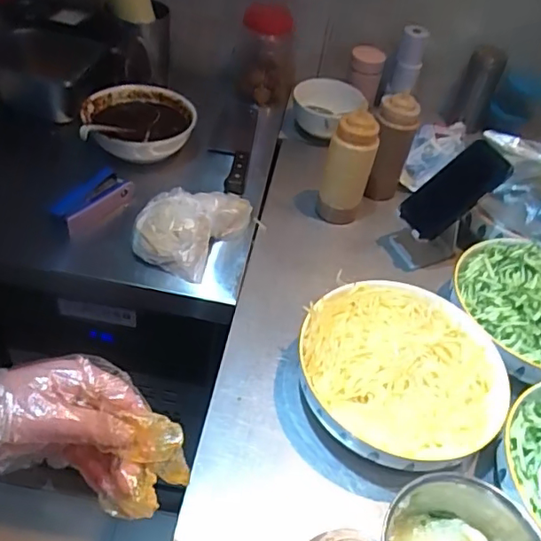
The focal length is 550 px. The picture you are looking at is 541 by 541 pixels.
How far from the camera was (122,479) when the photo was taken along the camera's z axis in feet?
1.177

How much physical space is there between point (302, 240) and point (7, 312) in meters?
0.443

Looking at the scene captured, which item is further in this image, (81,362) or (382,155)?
(382,155)

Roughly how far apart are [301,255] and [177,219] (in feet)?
0.680

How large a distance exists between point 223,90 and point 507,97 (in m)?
0.596

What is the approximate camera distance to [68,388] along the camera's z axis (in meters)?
0.356

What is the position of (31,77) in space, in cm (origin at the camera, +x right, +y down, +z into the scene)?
(-39.6, -32.0, 91.2)

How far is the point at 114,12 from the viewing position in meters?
0.936

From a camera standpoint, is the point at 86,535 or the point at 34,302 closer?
the point at 34,302

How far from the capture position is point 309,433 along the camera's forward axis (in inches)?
23.94

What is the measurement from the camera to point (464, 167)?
0.758 m

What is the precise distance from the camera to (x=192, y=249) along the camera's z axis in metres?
0.720

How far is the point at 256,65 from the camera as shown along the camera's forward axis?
1.061 meters

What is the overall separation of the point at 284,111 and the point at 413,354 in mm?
633

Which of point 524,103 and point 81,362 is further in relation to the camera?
point 524,103

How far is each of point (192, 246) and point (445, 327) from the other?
1.085ft

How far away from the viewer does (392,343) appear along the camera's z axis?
2.002 feet

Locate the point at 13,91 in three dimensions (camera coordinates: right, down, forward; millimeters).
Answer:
(-420, -292, 900)

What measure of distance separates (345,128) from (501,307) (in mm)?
321

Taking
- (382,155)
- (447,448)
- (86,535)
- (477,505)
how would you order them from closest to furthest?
(477,505)
(447,448)
(382,155)
(86,535)

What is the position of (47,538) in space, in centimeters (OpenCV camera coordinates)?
(-48.4, 58.2, 119.4)

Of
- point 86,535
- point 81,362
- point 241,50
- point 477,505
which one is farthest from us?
point 86,535

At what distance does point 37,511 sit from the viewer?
1.245 meters
